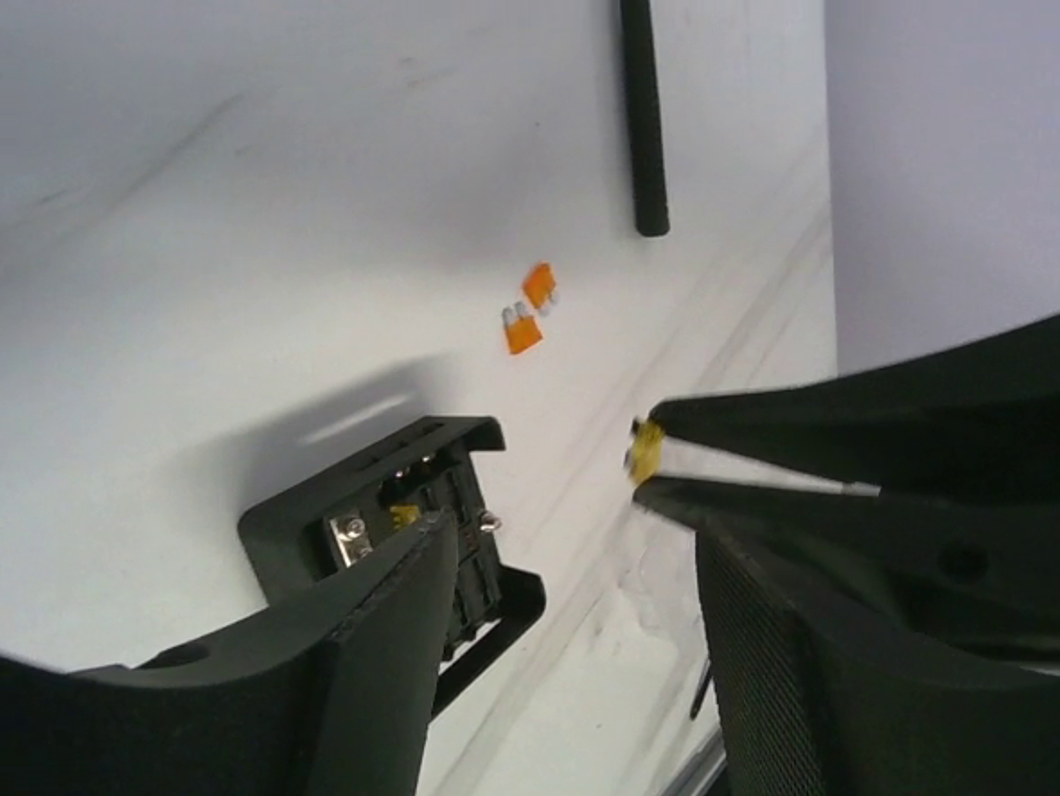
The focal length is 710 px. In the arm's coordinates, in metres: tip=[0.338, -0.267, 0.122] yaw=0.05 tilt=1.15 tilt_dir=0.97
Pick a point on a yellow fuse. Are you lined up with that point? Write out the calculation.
Yellow fuse: at (644, 457)
Where the gripper would land if lowered straight down: (259, 479)
Gap right in the image ~ 0.051 m
Gap up in the image ~ 0.008 m
Image right, in the arm's axes = (cos(yaw), sin(yaw)) = (cos(0.05), sin(0.05)) = (0.999, 0.050)
Image up, in the arm's axes = (-sin(yaw), cos(yaw)) = (-0.050, 0.999)
Move = gap right * image right + gap up * image up = 0.051 * (0.999, 0.050) + 0.008 * (-0.050, 0.999) = (0.051, 0.011) m
Target = tip + move = (0.338, -0.267) + (0.051, 0.011) = (0.389, -0.256) m
Distance to move = sqrt(0.051**2 + 0.011**2) = 0.052 m
Lined up (within 0.02 m)? 0.052 >= 0.02, so no
